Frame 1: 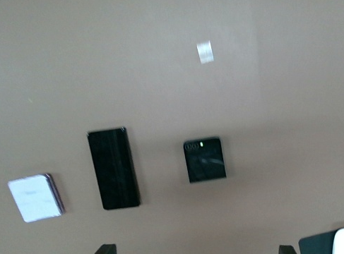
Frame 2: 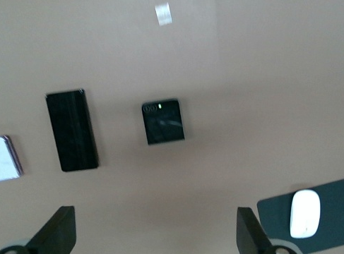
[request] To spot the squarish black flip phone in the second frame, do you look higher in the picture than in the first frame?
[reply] yes
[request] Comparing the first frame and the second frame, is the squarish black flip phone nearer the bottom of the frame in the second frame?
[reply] no
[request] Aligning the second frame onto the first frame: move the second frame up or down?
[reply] down
